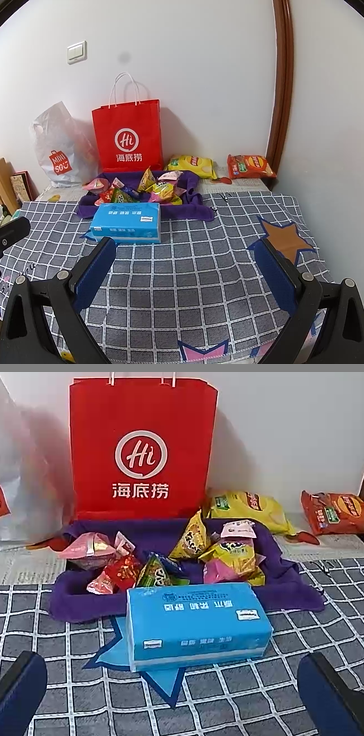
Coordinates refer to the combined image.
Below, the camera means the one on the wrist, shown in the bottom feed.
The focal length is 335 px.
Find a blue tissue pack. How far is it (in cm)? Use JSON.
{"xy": [197, 624], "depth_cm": 35.4}
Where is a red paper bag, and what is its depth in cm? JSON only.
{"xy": [143, 452], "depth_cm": 52.5}
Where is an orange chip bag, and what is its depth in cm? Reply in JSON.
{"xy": [339, 512], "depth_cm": 68.3}
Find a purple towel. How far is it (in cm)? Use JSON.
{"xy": [80, 605], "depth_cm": 40.1}
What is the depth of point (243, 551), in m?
0.476
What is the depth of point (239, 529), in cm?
50.7
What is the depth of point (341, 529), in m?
0.680
